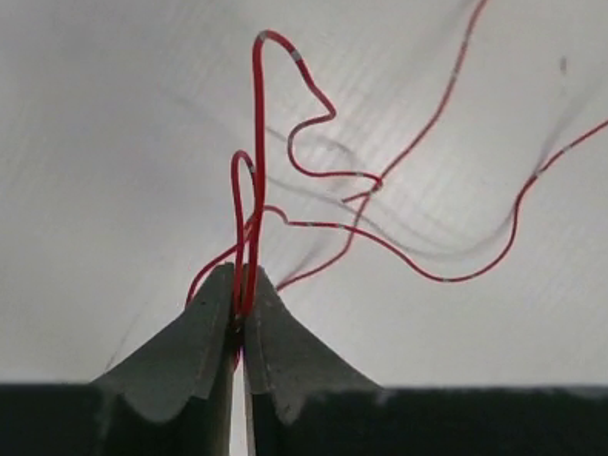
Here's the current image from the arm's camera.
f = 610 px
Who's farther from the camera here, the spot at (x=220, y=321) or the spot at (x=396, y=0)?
The spot at (x=396, y=0), I'd say.
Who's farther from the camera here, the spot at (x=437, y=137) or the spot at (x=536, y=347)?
The spot at (x=536, y=347), I'd say.
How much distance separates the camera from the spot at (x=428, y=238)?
Around 25.1 cm.
